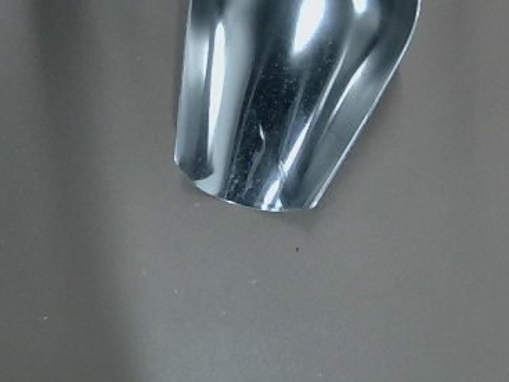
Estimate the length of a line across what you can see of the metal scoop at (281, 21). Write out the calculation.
True size ≈ 10.0 cm
Edges: (189, 4), (407, 45)
Size in pixels = sqrt((407 - 189)^2 + (45 - 4)^2) = 222 px
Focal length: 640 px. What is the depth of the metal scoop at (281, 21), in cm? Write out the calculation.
Distance = focal length * true size / size in pixels = 640 * 10.0 / 222 = 28.8 cm
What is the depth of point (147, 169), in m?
0.32
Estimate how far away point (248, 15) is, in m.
0.29
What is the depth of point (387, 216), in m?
0.32
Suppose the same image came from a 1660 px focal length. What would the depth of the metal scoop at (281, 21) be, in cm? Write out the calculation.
Distance = focal length * true size / size in pixels = 1660 * 10.0 / 222 = 74.8 cm
